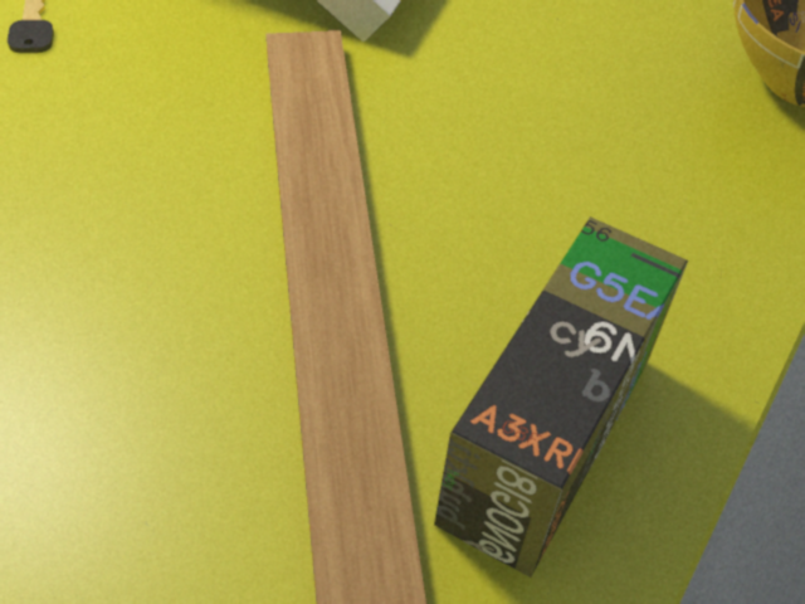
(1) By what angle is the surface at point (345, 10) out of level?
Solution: 90 degrees
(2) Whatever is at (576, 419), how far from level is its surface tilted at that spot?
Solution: 0 degrees
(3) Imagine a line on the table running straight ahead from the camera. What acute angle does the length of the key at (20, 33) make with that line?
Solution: 10 degrees
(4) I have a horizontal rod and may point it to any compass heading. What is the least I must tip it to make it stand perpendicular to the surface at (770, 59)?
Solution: 21 degrees
